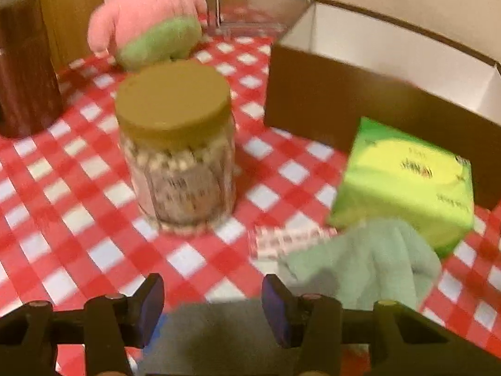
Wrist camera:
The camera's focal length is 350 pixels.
To place the brown box at (344,64) at the brown canister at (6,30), which direction across the image would it travel, left or right?

left

Seen from the wrist camera, is moving the jar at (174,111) toward the brown box at (344,64) a move to the right or to the left?

right

Does the brown canister need to move down or up in the image so that it reaches the jar?

down

Considering the gripper fingers open to 0.05 metres, is the jar narrow enough to fit between them? Return a boolean.

False

